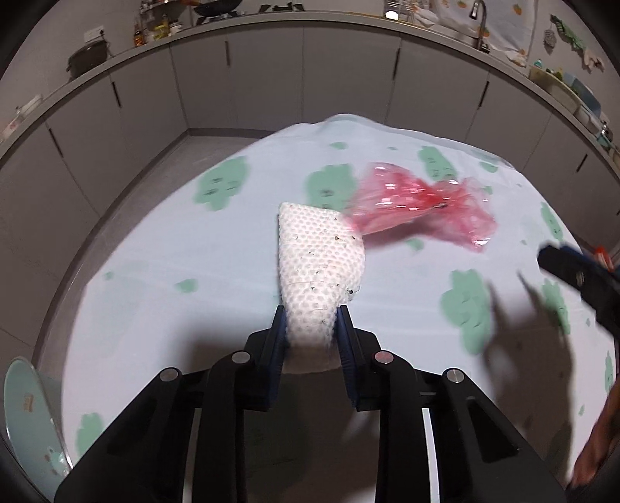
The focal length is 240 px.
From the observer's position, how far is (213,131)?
4.222 feet

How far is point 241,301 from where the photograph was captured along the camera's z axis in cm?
13.2

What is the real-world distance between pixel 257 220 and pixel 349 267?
0.074 m

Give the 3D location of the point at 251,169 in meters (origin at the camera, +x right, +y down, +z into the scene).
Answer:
(-0.050, -0.074, 0.192)

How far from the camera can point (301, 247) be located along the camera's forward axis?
0.132m

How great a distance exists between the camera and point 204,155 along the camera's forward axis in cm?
121.9

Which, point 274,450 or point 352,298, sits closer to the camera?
point 274,450

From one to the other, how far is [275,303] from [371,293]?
0.058 m

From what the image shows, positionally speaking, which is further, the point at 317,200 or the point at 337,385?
the point at 317,200

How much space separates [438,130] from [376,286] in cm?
115.7

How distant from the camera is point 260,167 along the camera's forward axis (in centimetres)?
19.3

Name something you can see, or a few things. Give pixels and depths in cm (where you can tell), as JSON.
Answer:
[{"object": "pale blue cloth", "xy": [194, 271], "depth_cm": 13.9}, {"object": "white foam net sleeve", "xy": [320, 267]}, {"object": "crumpled red plastic wrapper", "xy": [419, 209], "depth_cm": 12.7}, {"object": "pale green round plate", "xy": [27, 418]}]

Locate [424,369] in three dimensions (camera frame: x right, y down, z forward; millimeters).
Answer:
(65, 65, 115)

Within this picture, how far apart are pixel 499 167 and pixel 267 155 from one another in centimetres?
29.6

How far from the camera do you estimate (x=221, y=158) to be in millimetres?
1199

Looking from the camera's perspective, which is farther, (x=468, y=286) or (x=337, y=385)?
(x=468, y=286)

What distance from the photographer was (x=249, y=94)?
3.406 ft

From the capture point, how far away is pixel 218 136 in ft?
4.331
